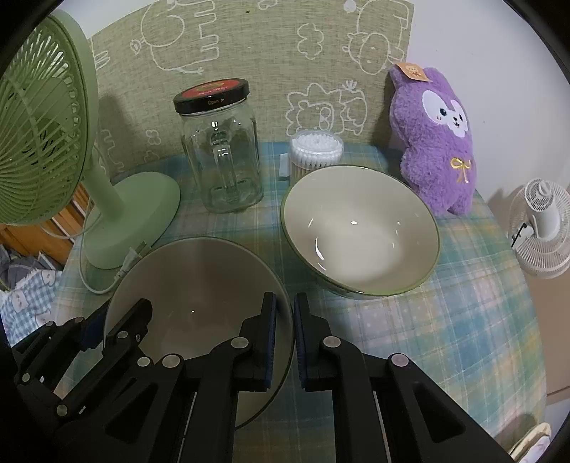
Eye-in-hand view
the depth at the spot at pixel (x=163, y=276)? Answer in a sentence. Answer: The estimated depth of the spot at pixel (x=163, y=276) from the camera is 145 mm.
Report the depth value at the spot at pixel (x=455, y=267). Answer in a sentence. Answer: In camera coordinates, the spot at pixel (x=455, y=267) has a depth of 198 mm.
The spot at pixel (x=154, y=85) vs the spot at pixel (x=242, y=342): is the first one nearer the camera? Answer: no
